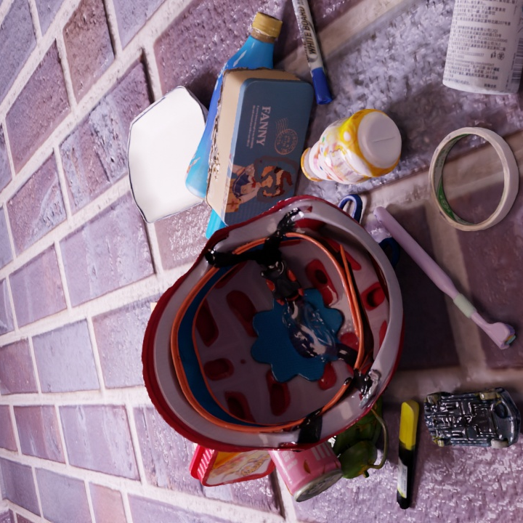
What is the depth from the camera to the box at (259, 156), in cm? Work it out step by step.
Edges: (263, 68), (234, 224)
Real size across the line of sight ≈ 17.3 cm
Apparent size = √((263 − 234)² + (224 − 68)²) = 159 px
Focal length ≈ 670 px
Depth = focal length × real size ÷ apparent size = 670 × 17.3 ÷ 159 = 72.9 cm
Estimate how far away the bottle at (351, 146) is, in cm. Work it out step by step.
Edges: (303, 173), (400, 132)
Real size across the line of sight ≈ 10.1 cm
Apparent size = √((400 − 303)² + (173 − 132)²) = 105 px
Depth = focal length × real size ÷ apparent size = 670 × 10.1 ÷ 105 = 64.4 cm
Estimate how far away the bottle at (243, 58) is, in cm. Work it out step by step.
Edges: (273, 16), (186, 187)
Real size across the line of sight ≈ 21.9 cm
Apparent size = √((273 − 186)² + (187 − 16)²) = 192 px
Depth = focal length × real size ÷ apparent size = 670 × 21.9 ÷ 192 = 76.4 cm
